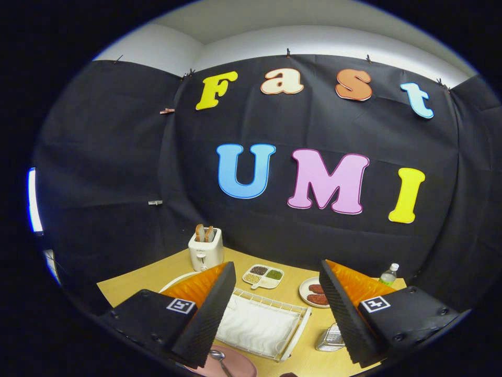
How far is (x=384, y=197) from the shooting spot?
0.59 meters

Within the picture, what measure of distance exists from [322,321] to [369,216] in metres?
0.55

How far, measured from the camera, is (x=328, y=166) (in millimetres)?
684

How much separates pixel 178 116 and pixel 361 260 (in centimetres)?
150.6

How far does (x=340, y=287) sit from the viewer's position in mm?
82

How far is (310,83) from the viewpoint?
658 millimetres

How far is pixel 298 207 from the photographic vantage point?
76.0 centimetres

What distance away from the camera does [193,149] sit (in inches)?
39.11

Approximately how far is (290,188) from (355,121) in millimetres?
476

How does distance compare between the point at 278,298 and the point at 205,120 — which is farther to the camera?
the point at 205,120

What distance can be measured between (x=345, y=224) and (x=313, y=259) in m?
0.26

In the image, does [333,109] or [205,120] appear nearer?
[333,109]

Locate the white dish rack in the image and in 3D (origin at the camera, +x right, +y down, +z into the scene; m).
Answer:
[290, 320], at (0.097, 0.462, 0.360)

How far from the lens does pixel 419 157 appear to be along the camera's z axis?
1.589 ft

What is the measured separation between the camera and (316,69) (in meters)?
0.63

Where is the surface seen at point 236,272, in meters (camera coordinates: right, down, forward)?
(-0.077, 0.415, 0.659)

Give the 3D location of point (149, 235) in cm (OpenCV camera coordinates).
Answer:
(-68.8, 33.3, 95.8)

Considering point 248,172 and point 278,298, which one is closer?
point 278,298

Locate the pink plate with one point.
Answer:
[239,363]
